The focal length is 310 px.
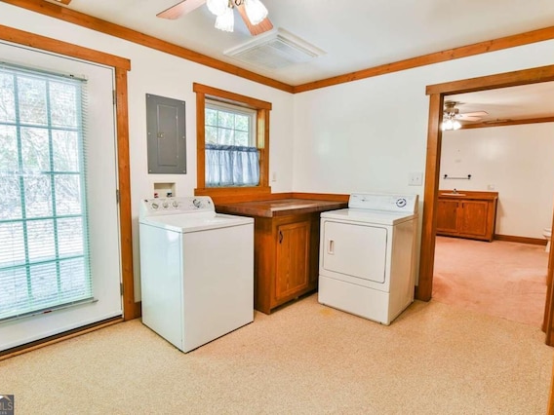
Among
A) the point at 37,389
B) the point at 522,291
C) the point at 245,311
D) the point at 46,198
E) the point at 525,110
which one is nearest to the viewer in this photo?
the point at 37,389

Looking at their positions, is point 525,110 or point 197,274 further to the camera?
point 525,110

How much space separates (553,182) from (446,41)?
4.69 meters

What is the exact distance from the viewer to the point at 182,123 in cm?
283

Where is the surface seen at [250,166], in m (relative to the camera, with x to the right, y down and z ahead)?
(-0.33, -0.50, 3.67)

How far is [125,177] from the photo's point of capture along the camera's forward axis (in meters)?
2.46

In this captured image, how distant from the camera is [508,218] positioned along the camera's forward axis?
6.22 metres

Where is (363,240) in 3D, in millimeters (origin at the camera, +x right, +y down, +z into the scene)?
(745, 284, 2684)

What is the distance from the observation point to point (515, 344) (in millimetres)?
2358

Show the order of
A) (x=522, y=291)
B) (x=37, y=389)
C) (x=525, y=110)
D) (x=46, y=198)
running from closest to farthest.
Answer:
(x=37, y=389) < (x=46, y=198) < (x=522, y=291) < (x=525, y=110)

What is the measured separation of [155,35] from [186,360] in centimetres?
258

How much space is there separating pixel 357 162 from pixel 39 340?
3.33 meters

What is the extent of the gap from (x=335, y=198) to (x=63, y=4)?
304 cm

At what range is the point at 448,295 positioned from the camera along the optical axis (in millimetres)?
3315

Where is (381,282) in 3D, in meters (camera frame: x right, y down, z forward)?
(0.88, 0.63, 2.61)

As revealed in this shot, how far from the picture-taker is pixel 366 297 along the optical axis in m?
2.71

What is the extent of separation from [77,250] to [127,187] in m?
0.61

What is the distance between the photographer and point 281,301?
2.88 metres

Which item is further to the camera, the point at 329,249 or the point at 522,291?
the point at 522,291

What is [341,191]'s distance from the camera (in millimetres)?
3702

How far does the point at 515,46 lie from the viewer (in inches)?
103

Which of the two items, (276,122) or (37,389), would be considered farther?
(276,122)

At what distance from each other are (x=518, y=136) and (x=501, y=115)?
2.31 ft
